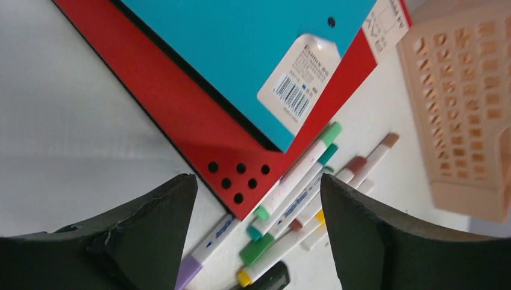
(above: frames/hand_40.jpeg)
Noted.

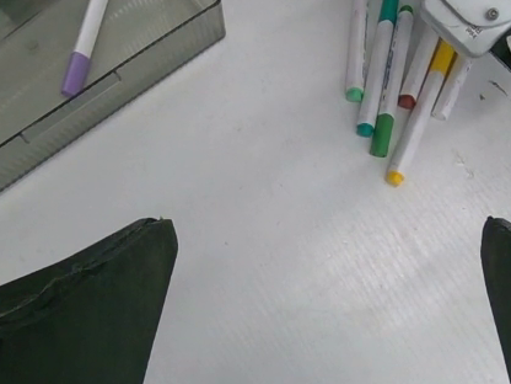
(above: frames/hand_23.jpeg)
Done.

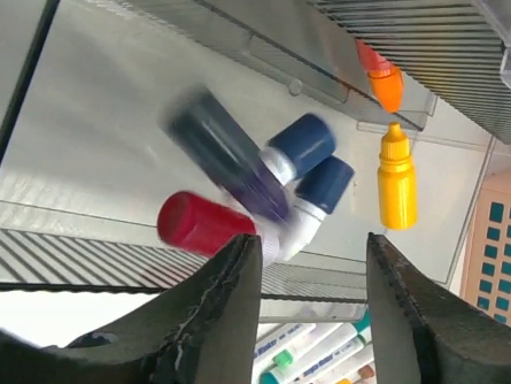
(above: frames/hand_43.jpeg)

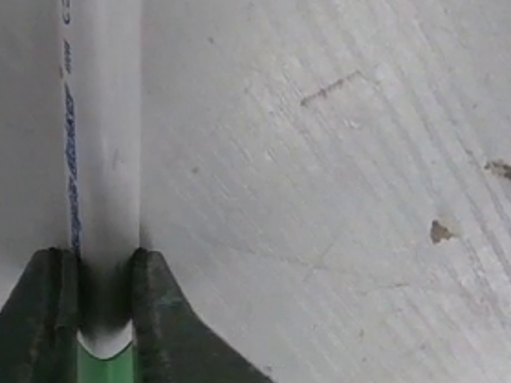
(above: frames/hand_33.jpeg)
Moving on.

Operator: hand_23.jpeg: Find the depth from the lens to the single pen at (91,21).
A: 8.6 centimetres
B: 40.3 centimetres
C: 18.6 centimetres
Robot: B
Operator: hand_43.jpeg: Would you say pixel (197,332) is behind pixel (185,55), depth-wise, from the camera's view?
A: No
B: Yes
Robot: A
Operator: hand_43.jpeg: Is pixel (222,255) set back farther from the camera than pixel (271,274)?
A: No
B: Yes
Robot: A
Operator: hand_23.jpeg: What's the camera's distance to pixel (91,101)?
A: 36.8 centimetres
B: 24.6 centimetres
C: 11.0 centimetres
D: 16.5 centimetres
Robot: A
